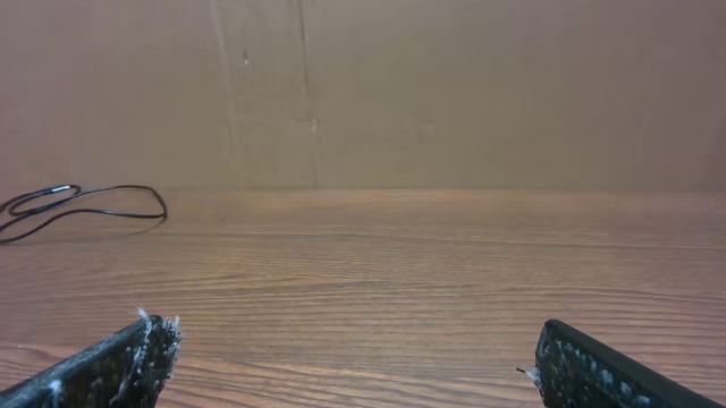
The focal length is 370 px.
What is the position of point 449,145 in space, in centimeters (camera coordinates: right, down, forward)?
(14.7, -9.3, 60.0)

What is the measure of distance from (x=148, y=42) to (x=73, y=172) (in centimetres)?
32.6

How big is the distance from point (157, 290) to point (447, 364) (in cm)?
33.1

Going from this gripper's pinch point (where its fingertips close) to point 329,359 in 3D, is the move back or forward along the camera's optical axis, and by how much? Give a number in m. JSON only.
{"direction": "forward", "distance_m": 0.227}

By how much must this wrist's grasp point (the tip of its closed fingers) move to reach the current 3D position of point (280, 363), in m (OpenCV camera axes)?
(-0.069, 0.106, 0.226)

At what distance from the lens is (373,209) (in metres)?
0.59

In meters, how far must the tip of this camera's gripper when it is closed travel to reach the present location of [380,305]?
0.30

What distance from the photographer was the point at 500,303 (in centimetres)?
37.4

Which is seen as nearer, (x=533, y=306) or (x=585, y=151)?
(x=533, y=306)

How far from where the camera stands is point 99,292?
0.42 meters

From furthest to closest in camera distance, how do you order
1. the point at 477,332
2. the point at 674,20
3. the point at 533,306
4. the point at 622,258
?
the point at 674,20
the point at 622,258
the point at 533,306
the point at 477,332

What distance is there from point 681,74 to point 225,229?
2.269ft

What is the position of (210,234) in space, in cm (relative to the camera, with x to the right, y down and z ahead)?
(-21.9, 4.6, 53.9)

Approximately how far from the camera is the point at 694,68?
50.8 centimetres

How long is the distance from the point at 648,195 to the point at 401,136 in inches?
15.73

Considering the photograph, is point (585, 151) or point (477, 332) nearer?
point (477, 332)

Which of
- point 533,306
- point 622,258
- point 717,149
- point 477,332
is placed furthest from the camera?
point 717,149

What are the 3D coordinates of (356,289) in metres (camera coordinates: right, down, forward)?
(-0.003, 0.096, 0.406)

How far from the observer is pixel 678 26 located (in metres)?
0.49

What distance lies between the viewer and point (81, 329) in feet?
1.22

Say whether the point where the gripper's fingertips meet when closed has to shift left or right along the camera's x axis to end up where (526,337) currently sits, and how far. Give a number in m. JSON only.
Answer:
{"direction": "right", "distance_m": 0.151}

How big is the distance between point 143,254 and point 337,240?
0.27m

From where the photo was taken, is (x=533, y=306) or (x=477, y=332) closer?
(x=477, y=332)

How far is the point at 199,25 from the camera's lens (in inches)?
22.57

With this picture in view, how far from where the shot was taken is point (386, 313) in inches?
14.55

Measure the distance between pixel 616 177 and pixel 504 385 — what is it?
1.509 ft

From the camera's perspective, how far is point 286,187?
0.67 meters
